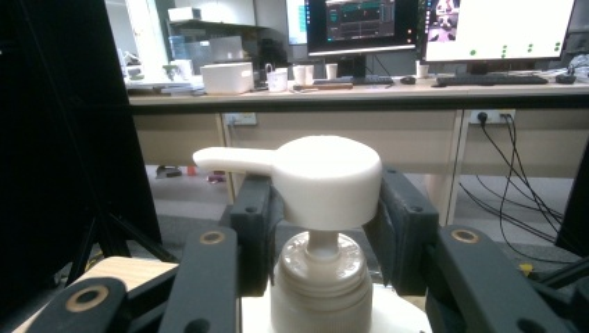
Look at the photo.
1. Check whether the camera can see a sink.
No
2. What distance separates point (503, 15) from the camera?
Around 1.39 m
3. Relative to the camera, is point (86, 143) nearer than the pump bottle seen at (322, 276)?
No
